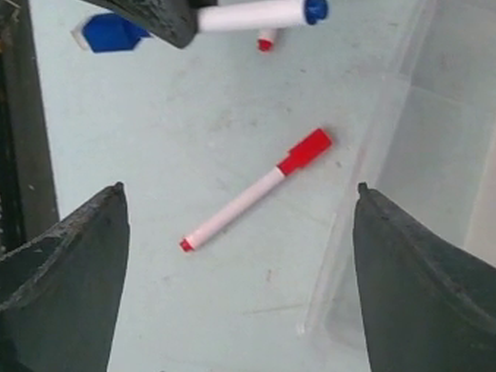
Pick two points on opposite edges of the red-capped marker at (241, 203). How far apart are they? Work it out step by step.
Real span ≈ 10.5 cm
Edges: (184, 249), (327, 135)
Span in pixels = sqrt((327 - 184)^2 + (249 - 135)^2) = 183 px
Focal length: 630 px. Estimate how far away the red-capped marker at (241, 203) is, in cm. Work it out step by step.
Depth = focal length * real span / span in pixels = 630 * 10.5 / 183 = 36.1 cm
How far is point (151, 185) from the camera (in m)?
0.374
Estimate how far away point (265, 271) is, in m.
0.363
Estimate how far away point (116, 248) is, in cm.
13.3
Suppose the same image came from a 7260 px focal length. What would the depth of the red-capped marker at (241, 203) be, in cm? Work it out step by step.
Depth = focal length * real span / span in pixels = 7260 * 10.5 / 183 = 416.6 cm
